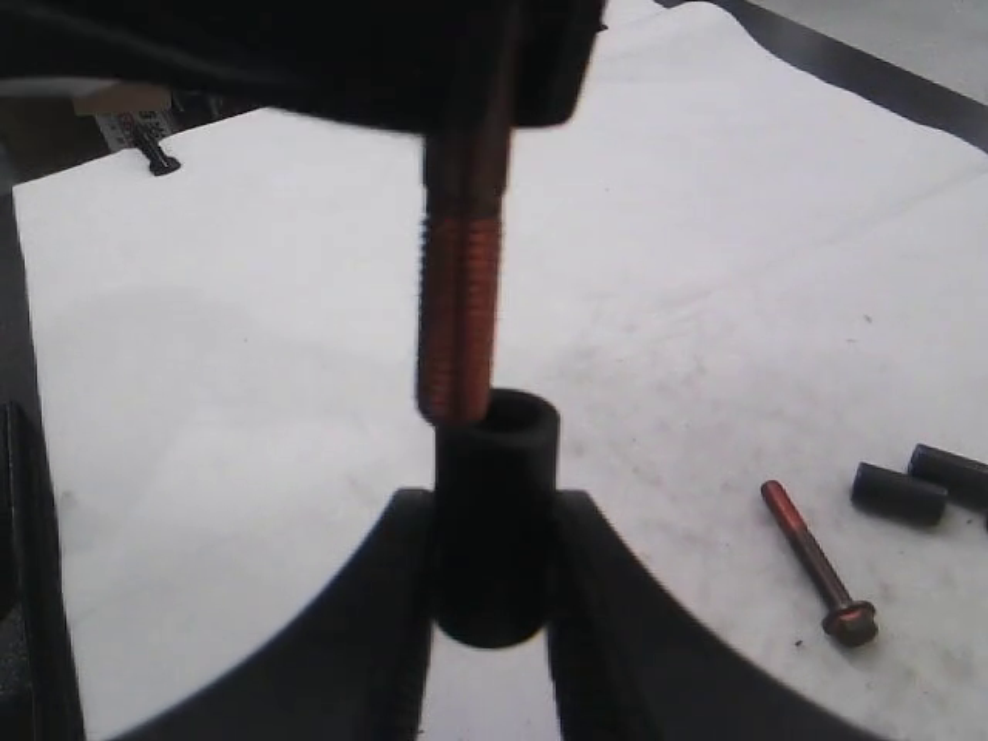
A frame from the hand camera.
Input: Report the depth value at the bolt @ x=817, y=564. Roughly is fine.
Output: Around 31 centimeters.
Input: How far away does the black sleeve @ x=494, y=511 sit from the point where this was shot? Roughly is fine.
Output: Its depth is about 10 centimeters.
Input: What would you say the width of the black sleeve @ x=494, y=511 is? Roughly is fine.
Output: 2 centimeters
Input: Estimate the actual length of the black sleeve @ x=494, y=511. Roughly is fine.
Output: I'd put the black sleeve @ x=494, y=511 at 4 centimeters.
